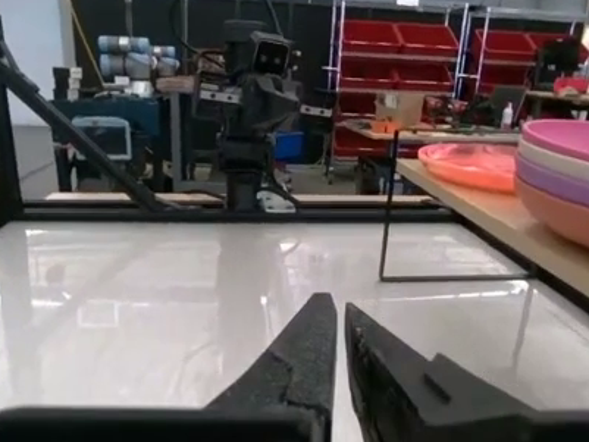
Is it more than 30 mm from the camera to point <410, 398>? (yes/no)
yes
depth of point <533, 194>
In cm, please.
approximately 27.3 cm
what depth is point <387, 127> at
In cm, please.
approximately 321.0 cm
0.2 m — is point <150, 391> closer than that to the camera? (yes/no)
no
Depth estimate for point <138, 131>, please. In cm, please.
approximately 256.4 cm
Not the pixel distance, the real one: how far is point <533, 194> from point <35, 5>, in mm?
approximately 4974 mm
